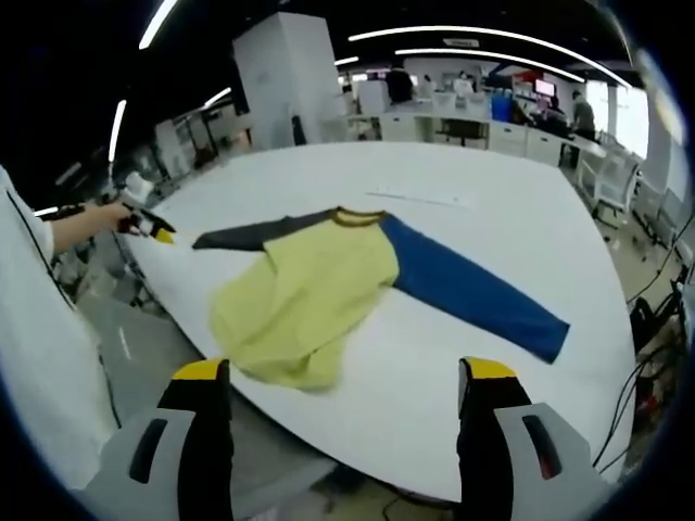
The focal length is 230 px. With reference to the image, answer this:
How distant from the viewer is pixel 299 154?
1.204 meters

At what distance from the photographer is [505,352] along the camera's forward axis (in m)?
0.241

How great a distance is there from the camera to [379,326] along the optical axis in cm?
32.3

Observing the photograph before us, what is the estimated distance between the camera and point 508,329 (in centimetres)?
26.1

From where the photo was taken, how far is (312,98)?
2426 millimetres

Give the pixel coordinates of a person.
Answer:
[33, 357]

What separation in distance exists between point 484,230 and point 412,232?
0.552 ft

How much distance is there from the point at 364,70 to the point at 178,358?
20.061 feet

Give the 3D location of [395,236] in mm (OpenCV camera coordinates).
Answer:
(107, -51, 466)

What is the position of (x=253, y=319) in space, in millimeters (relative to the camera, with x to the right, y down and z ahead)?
(-154, 100, 365)

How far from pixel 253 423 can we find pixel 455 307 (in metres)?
0.336

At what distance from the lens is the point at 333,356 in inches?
11.39

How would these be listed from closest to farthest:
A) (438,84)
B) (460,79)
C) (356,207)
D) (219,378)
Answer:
(219,378), (356,207), (460,79), (438,84)

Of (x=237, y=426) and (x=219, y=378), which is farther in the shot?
(x=237, y=426)

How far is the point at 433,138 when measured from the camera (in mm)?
2673

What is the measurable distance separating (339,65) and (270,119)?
11.156ft

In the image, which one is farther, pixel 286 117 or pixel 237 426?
pixel 286 117

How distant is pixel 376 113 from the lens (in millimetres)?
2162
